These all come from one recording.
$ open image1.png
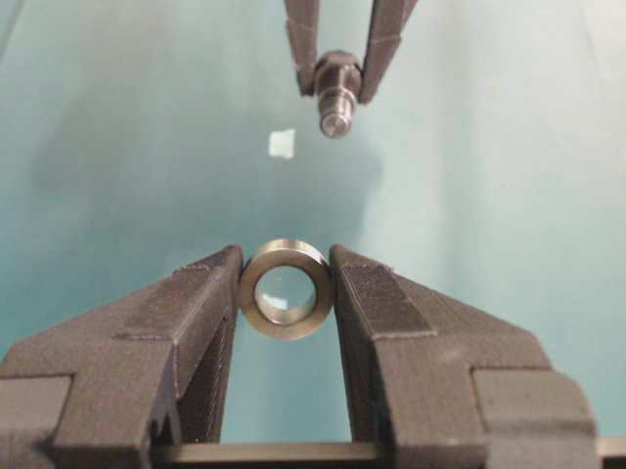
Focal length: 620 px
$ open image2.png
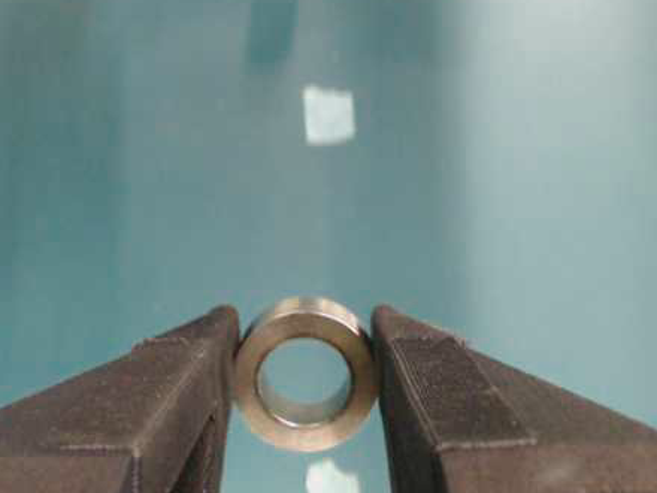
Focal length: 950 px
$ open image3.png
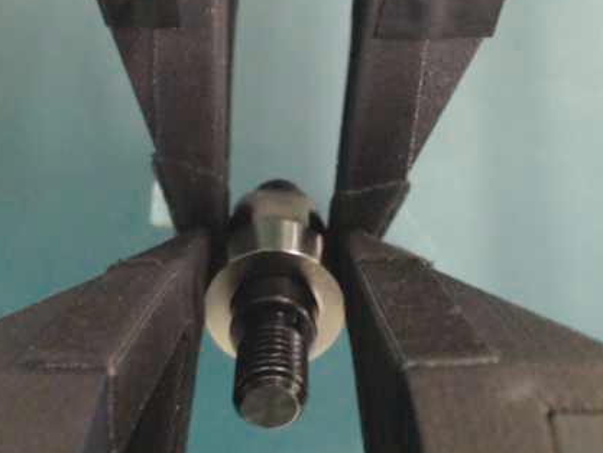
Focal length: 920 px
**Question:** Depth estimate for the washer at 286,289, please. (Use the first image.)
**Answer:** about 10.3 inches

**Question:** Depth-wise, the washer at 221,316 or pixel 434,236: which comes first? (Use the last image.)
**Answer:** the washer at 221,316

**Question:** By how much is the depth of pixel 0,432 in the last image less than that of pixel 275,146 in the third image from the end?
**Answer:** 8.4 inches

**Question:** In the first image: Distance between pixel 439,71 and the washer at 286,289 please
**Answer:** about 5.7 inches

